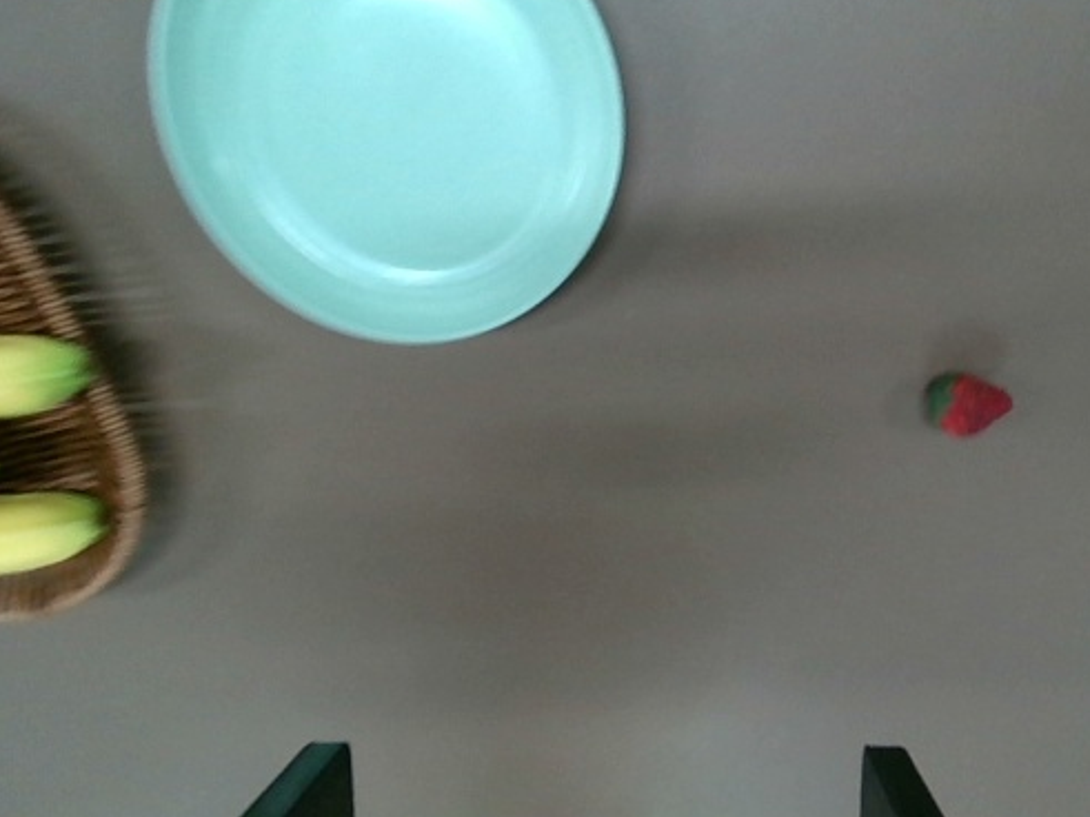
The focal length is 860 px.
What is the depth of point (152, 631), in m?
0.509
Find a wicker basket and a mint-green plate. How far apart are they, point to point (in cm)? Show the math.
Wicker basket: pixel (7, 251), depth ~ 40.7 cm
Mint-green plate: pixel (387, 89), depth ~ 37.8 cm
Offset across the image ~ 20.2 cm
Depth offset = 40.7 - 37.8 = 2.9 cm
Straight-line distance = sqrt(offset across the image**2 + depth offset**2) = sqrt(20.2**2 + 2.9**2) = 20.4 cm
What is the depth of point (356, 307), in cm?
40.6
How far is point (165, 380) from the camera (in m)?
0.441
